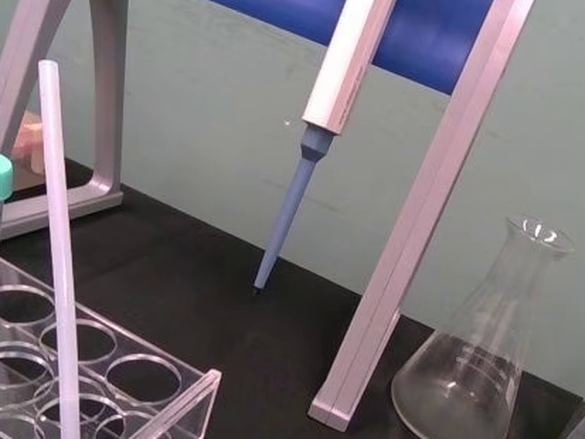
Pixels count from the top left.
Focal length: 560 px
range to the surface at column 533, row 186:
0.662 metres
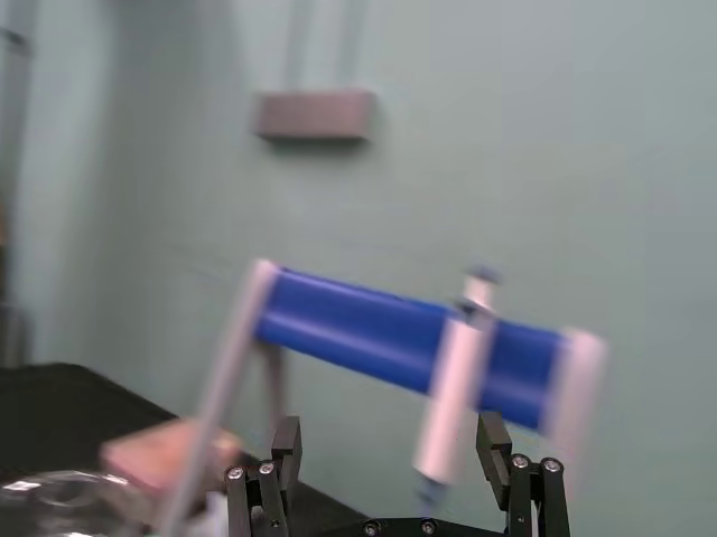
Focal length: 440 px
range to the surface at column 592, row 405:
0.609 metres
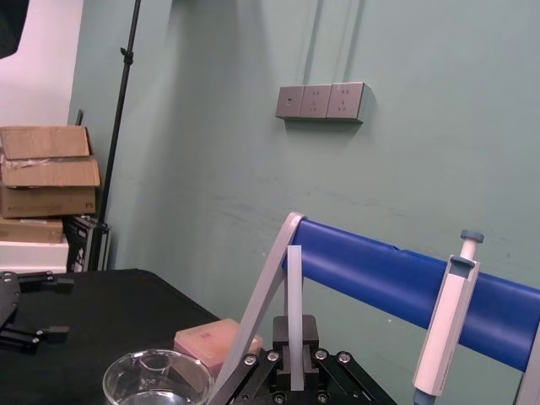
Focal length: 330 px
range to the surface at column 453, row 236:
0.653 metres
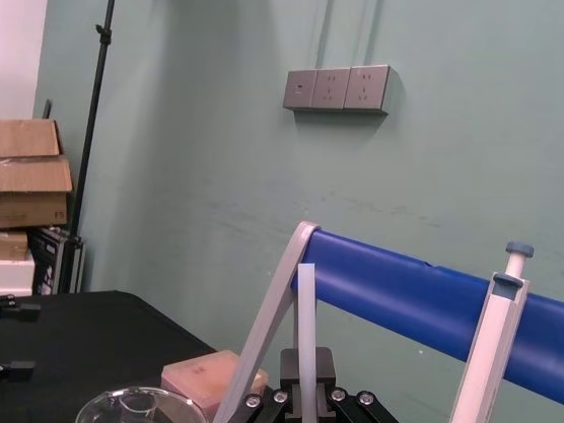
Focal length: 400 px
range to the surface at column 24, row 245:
1.610 metres
